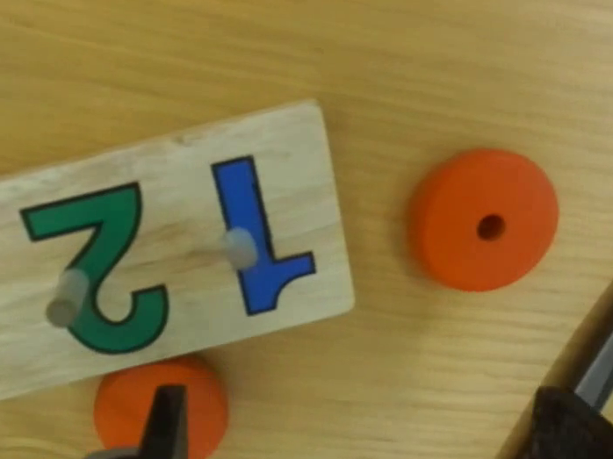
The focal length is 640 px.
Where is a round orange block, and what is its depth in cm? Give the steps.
Position in the image: (485, 200)
Endpoints: (408, 220), (557, 220)
Apparent size = 557 - 408 = 149 px
Actual size ≈ 3.7 cm
Distance = focal length × actual size / apparent size = 640 × 3.7 / 149 = 15.9 cm
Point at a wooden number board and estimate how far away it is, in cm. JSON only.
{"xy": [126, 213], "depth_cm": 15.4}
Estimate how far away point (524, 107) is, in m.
0.159
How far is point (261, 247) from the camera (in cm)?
16.0
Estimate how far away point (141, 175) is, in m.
0.151
